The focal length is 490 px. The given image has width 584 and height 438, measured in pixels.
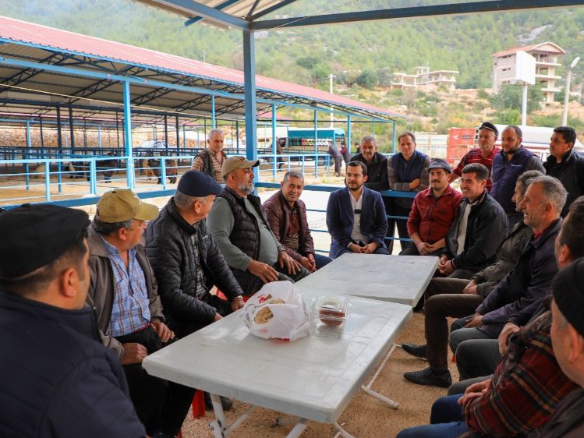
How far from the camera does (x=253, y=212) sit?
366 cm

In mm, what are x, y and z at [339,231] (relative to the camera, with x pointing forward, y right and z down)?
(4492, 437, 111)

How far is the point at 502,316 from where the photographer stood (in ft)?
8.09

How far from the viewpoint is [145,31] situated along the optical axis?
75672 millimetres

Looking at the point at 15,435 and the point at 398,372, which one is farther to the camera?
the point at 398,372

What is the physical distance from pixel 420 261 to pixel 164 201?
11437mm

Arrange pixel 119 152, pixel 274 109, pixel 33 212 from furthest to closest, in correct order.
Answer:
pixel 119 152, pixel 274 109, pixel 33 212

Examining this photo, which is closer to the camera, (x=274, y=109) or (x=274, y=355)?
(x=274, y=355)

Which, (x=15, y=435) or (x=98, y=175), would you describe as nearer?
(x=15, y=435)

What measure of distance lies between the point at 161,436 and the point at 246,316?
2.33 ft

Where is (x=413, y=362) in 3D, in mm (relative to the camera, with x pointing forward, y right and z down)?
(3343, 834, 985)

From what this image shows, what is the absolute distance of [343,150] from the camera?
22.2 m

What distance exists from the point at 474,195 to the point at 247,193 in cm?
173

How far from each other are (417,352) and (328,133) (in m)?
29.4

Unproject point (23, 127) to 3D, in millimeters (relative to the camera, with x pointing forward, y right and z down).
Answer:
(25567, -13730, -4682)

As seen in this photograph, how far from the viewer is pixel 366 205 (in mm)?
4438

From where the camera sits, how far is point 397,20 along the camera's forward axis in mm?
4216

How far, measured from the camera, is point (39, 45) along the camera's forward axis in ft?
28.3

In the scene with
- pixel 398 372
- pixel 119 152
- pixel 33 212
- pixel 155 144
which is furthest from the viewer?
pixel 155 144

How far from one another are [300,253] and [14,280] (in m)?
3.24

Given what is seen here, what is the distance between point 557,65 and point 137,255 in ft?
229

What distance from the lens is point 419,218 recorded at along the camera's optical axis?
14.4ft

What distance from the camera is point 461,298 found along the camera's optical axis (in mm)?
3016
